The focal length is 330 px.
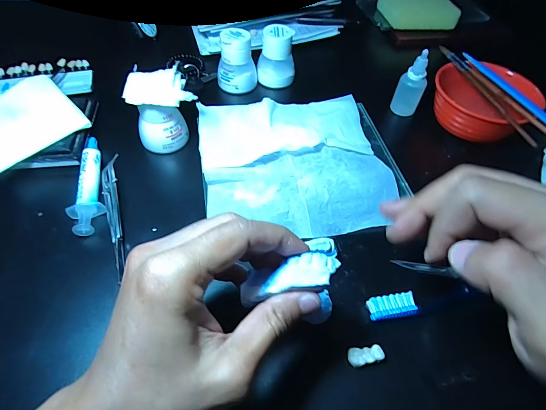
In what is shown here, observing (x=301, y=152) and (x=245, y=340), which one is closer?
(x=245, y=340)

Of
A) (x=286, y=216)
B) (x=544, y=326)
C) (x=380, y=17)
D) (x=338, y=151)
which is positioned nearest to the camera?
(x=544, y=326)

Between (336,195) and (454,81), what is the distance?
0.732ft

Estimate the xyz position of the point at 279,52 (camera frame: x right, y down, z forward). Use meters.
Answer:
(0.008, -0.186, 0.404)

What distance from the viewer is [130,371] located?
14.4 cm

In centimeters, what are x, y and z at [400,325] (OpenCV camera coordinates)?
(9.8, 9.3, 25.3)

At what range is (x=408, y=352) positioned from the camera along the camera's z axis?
0.242 m

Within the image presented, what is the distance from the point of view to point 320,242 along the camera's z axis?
0.268 metres

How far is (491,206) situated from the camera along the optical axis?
152mm

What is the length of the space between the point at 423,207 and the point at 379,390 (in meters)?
0.131

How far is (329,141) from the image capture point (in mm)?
336

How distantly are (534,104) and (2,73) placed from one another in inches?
24.15

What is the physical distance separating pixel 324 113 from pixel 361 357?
251mm

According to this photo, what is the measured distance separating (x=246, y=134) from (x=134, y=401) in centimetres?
25.7

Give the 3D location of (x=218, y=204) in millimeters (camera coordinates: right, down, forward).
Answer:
(-50, 0, 301)

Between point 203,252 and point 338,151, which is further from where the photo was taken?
point 338,151

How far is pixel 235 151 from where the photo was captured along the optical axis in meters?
0.329

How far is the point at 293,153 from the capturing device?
0.336 metres

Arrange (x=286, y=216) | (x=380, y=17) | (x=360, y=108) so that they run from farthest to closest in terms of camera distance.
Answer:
(x=380, y=17)
(x=360, y=108)
(x=286, y=216)

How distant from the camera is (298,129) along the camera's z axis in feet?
1.155

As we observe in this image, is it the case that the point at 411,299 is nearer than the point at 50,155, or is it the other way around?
the point at 411,299

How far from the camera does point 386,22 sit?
1.696 feet

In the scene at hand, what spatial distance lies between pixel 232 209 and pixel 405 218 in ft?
0.500
